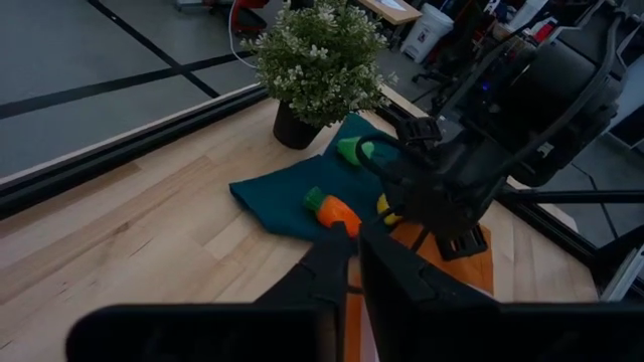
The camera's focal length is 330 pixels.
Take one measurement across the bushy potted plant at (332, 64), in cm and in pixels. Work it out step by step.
True span: about 16.2 cm
Edge pixels: (266, 87), (386, 47)
Apparent span = sqrt((386 - 266)^2 + (87 - 47)^2) = 126 px
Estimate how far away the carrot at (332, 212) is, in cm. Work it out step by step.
True span: about 3.7 cm
Edge pixels: (326, 225), (339, 199)
Apparent span = sqrt((339 - 326)^2 + (225 - 199)^2) = 29 px
Depth = focal length * true span / apparent span = 330 * 3.7 / 29 = 42.1 cm
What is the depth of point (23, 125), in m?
1.35
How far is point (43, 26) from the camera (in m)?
1.82
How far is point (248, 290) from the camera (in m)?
0.33
